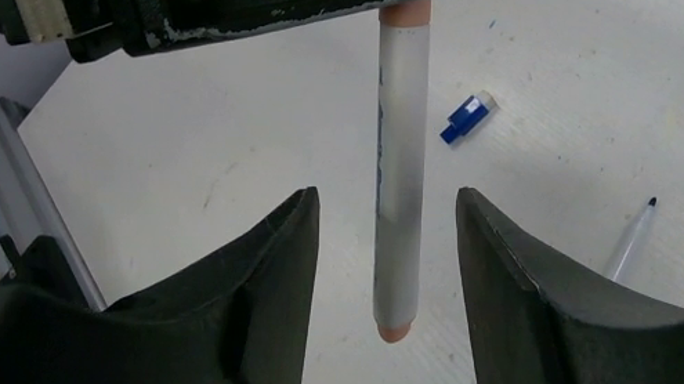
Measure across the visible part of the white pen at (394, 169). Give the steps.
True size ≈ 1.2 cm
Edge pixels: (377, 169), (423, 170)
Apparent size = √((423 − 377)² + (170 − 169)²) = 46 px
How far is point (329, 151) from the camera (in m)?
0.384
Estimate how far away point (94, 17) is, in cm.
9.2
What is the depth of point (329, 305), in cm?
34.4
